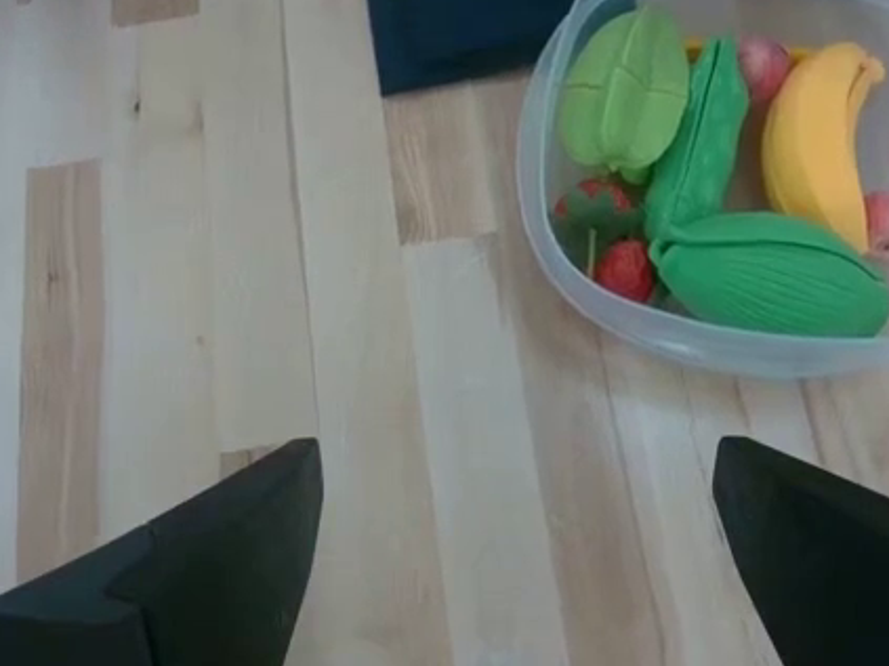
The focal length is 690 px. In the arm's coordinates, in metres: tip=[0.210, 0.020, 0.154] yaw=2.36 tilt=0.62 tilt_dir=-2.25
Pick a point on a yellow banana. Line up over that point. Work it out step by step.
Yellow banana: pixel (827, 131)
Spot straight below the gripper: (514, 502)
Offset right in the image ~ 0.126 m
Offset up in the image ~ 0.142 m
Image right, in the arm's axes = (cos(yaw), sin(yaw)) = (cos(2.36), sin(2.36)) = (-0.710, 0.704)
Image up, in the arm's axes = (-sin(yaw), cos(yaw)) = (-0.704, -0.710)
Move = offset right * image right + offset up * image up = 0.126 * (-0.710, 0.704) + 0.142 * (-0.704, -0.710) = (-0.189, -0.012) m
New position = tip + move = (0.210, 0.020) + (-0.189, -0.012) = (0.021, 0.008) m
Distance to move = sqrt((-0.189)**2 + (-0.012)**2) = 0.189 m
Already lined up (within 0.02 m)? 0.189 >= 0.02, so no
